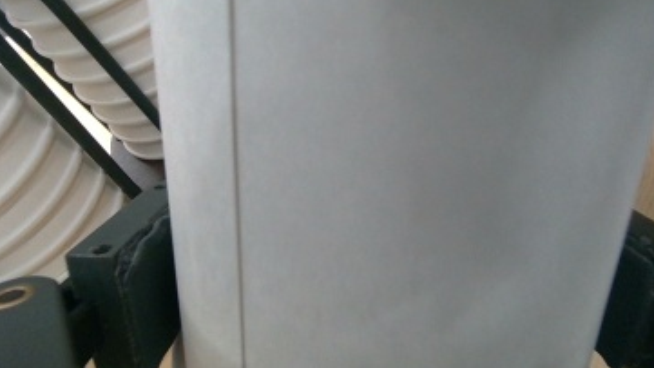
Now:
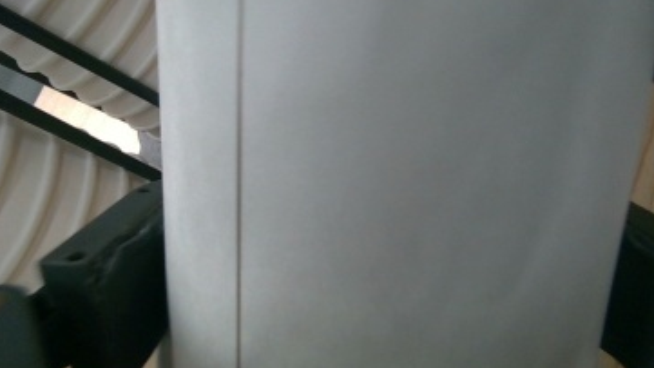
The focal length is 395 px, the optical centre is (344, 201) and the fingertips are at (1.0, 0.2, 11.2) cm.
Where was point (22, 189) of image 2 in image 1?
[8, 160]
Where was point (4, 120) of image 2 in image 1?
[15, 91]
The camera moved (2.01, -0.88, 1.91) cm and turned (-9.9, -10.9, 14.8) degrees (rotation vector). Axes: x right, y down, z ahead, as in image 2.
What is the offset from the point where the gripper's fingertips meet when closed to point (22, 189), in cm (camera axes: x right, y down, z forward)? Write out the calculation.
Match in image 1: (8, 160)
Lens distortion: small
Corrected for the turn = (8, 160) rotated by (9.9, 10.9, -14.8) degrees = (109, 169)
Parallax in x = 109 - 22 = 87 px
Pixels from centre = 109 - 344 = -235 px
Depth = (focal length · move right - pixels from centre · move ahead) / parallax = (395 · 2.01 - (-235) · 1.91) / 87 = (793.95 - (-448.85)) / 87 = 1242.8 / 87 = 14.3 cm
Right of the camera = (x - centre x) · depth / focal length = (22 - 344) · 14.3 / 395 = -11.7 cm
Down from the camera = (y - centre y) · depth / focal length = (189 - 201) · 14.3 / 395 = -0.4 cm
Offset = (right, down, depth) - fingertips = (-11.7, -0.4, 14.3) - (1.0, 0.2, 11.2) = (-12.7, -0.6, 3.1) cm
Between the fingers? no
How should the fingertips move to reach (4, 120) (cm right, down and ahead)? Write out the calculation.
Match in image 1: (15, 91)
Lens distortion: small
Corrected for the turn = (15, 91) rotated by (9.9, 10.9, -14.8) degrees = (92, 107)
Parallax in x = 92 - 4 = 88 px
Pixels from centre = 92 - 344 = -252 px
Depth = (focal length · move right - pixels from centre · move ahead) / parallax = (395 · 2.01 - (-252) · 1.91) / 88 = (793.95 - (-481.32)) / 88 = 1275.27 / 88 = 14.5 cm
Right of the camera = (x - centre x) · depth / focal length = (4 - 344) · 14.5 / 395 = -12.5 cm
Down from the camera = (y - centre y) · depth / focal length = (120 - 201) · 14.5 / 395 = -3.0 cm
Offset = (right, down, depth) - fingertips = (-12.5, -3.0, 14.5) - (1.0, 0.2, 11.2) = (-13.5, -3.2, 3.3) cm
Between the fingers? no
